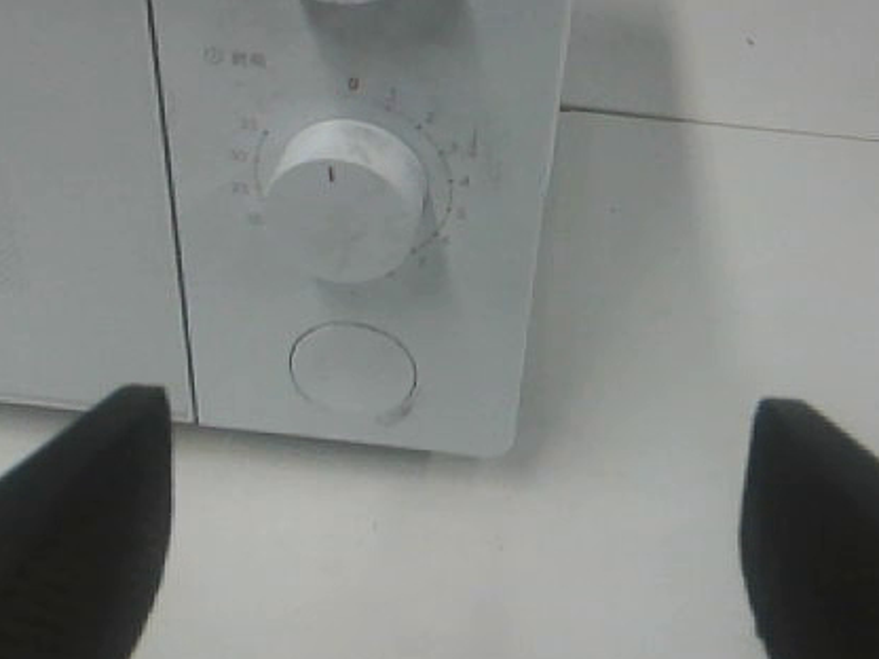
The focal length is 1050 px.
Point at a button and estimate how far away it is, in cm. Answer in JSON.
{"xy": [353, 372], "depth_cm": 29.4}
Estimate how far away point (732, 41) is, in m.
0.601
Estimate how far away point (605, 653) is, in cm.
27.4
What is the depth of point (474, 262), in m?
0.270
